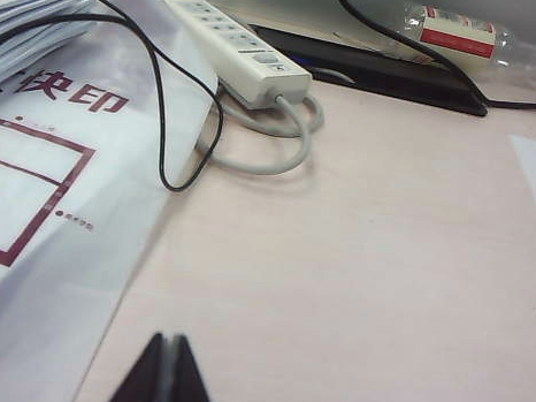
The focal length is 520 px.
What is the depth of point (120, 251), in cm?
28.0
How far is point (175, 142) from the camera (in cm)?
34.7
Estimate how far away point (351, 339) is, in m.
0.274
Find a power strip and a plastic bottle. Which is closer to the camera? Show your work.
Power strip: at (258, 74), depth ≈ 42.0 cm
Plastic bottle: at (484, 48), depth ≈ 58.1 cm
Comparison: 42.0 < 58.1
Closer to the camera: power strip
